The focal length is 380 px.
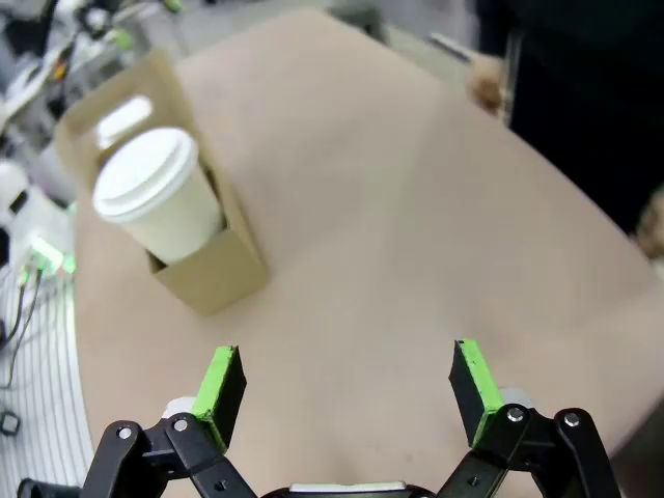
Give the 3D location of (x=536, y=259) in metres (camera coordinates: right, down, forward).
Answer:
(0.194, 0.002, 0.324)

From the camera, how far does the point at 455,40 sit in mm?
2208

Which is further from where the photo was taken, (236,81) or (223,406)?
(236,81)

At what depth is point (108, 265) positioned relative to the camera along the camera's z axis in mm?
449

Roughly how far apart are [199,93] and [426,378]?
628 millimetres

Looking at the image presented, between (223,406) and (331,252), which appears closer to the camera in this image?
(223,406)

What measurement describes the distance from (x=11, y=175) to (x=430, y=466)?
822mm

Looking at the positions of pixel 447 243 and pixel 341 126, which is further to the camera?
pixel 341 126

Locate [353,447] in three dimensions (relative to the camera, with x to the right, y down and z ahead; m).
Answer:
(0.017, 0.151, 0.276)

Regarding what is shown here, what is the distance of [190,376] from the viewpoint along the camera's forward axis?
0.339m

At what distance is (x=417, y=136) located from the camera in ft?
1.458

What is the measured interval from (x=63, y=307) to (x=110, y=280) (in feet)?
1.064

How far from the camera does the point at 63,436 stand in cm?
47.6

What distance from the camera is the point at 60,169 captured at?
5.970 feet

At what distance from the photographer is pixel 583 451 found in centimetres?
7.1

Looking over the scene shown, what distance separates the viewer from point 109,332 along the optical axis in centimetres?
39.0
